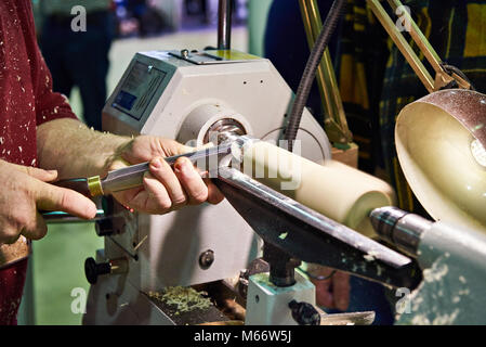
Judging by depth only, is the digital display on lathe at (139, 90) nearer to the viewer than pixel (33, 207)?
No.
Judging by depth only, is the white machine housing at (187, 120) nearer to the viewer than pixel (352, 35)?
Yes.
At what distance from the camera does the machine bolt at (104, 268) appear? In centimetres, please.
125.1 centimetres.
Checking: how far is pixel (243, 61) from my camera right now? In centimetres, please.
124.1 centimetres.
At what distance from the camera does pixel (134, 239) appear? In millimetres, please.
1230 millimetres.
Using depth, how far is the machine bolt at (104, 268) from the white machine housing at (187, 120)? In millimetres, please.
230 millimetres.
